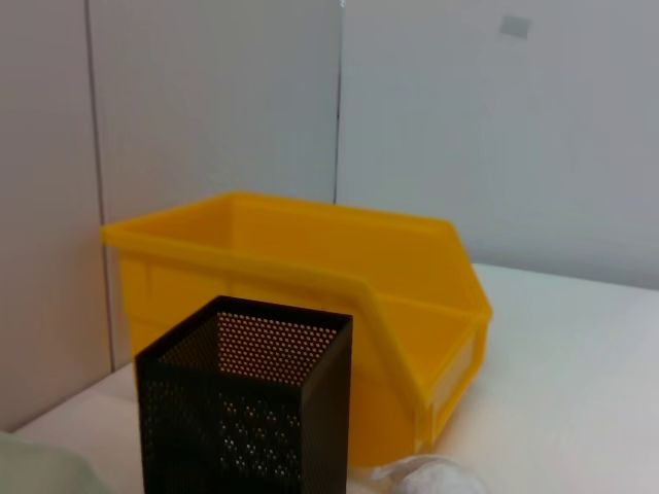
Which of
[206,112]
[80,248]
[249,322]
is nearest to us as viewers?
[249,322]

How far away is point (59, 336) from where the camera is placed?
1.339 ft

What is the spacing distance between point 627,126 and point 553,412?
0.38m

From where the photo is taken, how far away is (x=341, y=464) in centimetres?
30.2

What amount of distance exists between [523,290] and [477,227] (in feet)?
0.42

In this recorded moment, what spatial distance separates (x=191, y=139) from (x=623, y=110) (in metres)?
0.45

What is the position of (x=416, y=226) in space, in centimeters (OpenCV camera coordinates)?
(6.4, -1.6, 43.0)

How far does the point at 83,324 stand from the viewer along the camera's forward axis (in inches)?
16.82

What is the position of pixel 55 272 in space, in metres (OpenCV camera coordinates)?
(-0.168, 0.014, 0.397)

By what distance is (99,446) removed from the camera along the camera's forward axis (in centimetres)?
37.6

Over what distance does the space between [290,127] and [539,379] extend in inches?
14.16

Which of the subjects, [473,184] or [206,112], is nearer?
[206,112]

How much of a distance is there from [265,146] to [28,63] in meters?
0.28

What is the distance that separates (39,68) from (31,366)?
180mm

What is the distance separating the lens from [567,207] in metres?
0.71

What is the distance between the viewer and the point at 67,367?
0.42 metres

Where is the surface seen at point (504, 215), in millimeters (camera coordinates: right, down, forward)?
(212, -40, 738)

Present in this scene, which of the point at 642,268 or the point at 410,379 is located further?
the point at 642,268

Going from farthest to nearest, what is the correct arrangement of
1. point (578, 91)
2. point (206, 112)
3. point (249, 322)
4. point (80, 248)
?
point (578, 91)
point (206, 112)
point (80, 248)
point (249, 322)

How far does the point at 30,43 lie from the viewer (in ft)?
1.17

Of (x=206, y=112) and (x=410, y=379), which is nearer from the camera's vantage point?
(x=410, y=379)

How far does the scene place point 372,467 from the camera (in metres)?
0.36

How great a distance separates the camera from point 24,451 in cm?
28.3
